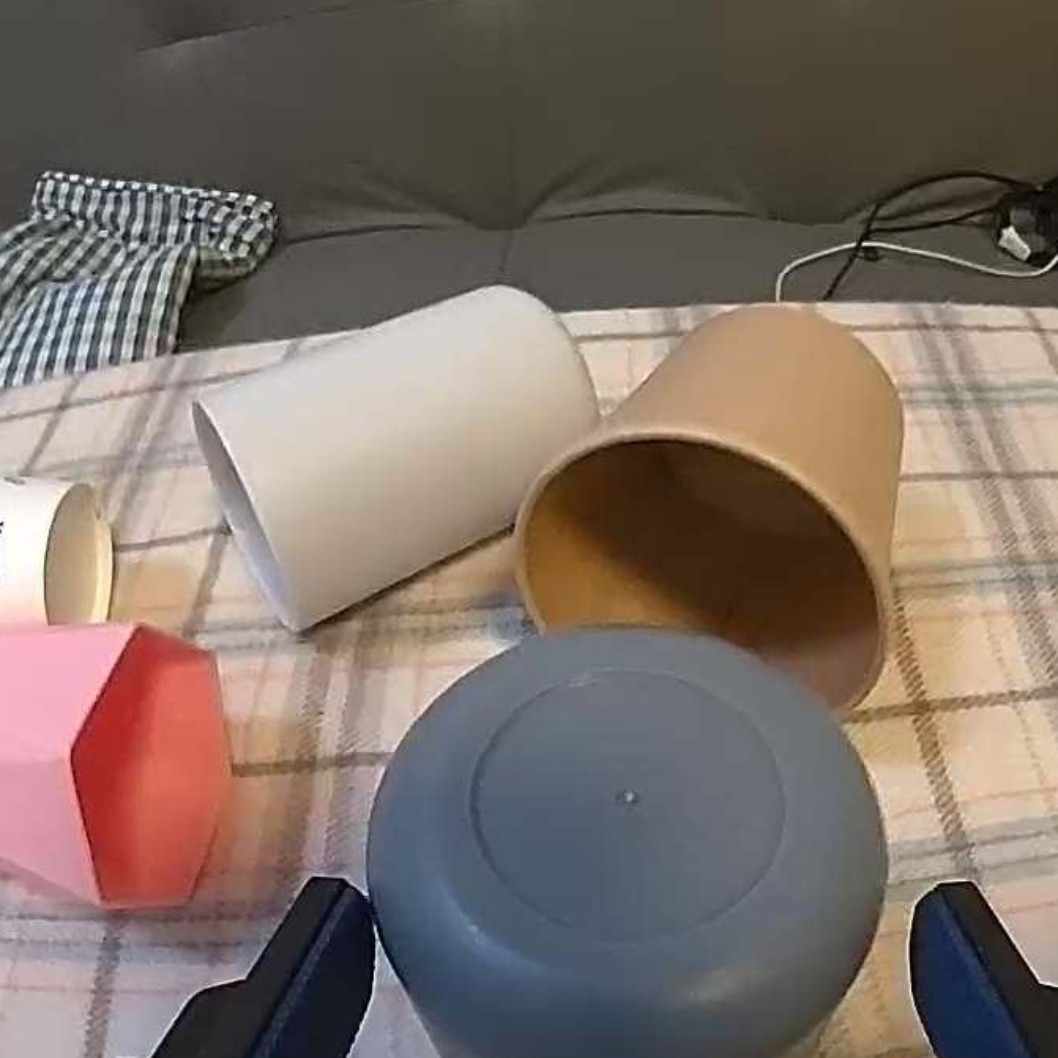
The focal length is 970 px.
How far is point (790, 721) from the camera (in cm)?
12.2
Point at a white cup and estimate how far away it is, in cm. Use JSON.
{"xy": [390, 450], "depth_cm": 23.5}
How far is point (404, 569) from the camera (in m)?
0.262
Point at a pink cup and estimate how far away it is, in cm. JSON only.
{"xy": [38, 756], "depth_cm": 16.6}
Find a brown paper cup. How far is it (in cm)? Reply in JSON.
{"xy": [721, 495], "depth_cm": 28.6}
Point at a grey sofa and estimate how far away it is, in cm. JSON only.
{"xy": [519, 40], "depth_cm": 74.0}
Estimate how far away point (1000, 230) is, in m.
0.828
